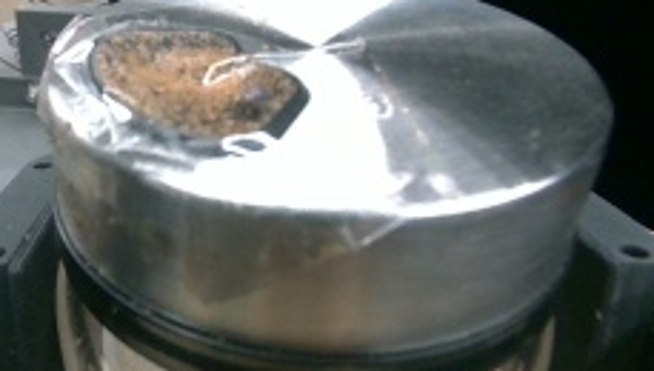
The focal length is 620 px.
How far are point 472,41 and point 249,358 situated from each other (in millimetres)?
49

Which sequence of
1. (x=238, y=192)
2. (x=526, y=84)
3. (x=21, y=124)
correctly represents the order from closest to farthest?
(x=238, y=192)
(x=526, y=84)
(x=21, y=124)

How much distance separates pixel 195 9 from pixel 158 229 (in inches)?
1.56

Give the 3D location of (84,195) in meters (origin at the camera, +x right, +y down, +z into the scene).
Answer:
(-0.024, 0.001, 0.058)

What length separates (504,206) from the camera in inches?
2.23

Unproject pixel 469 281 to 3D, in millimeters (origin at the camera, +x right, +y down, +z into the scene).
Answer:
(13, 9, 60)

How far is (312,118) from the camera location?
2.46 inches

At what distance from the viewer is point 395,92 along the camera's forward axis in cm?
6.9

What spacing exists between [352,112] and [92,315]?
0.035 m

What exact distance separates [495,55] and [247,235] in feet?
0.142

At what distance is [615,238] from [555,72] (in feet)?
0.071

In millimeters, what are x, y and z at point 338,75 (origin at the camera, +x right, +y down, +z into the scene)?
(1, -13, 71)

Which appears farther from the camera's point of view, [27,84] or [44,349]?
[27,84]

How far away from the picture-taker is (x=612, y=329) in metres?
0.081

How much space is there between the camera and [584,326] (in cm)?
8.3

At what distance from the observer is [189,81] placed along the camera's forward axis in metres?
0.066

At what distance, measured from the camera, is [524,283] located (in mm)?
66

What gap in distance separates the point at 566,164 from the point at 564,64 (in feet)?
0.074

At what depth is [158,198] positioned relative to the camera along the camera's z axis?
0.053 m

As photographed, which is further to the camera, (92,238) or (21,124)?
(21,124)

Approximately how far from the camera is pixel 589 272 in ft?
0.267

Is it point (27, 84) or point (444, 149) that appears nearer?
point (444, 149)

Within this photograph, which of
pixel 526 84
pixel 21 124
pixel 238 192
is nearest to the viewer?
pixel 238 192
